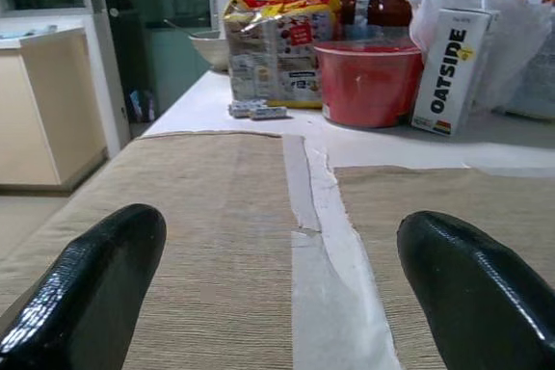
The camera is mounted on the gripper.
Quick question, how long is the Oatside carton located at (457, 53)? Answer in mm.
Around 119 millimetres, longest side.
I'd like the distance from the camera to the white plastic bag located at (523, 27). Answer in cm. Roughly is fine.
About 38 centimetres from the camera.
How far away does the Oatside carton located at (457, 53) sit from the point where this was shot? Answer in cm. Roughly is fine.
Around 37 centimetres.
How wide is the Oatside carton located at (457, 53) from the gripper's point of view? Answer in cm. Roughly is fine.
Looks like 5 centimetres.
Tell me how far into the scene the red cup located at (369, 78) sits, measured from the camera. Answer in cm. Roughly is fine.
Approximately 41 centimetres.
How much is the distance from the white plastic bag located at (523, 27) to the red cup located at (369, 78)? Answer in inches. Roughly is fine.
That's roughly 6 inches.
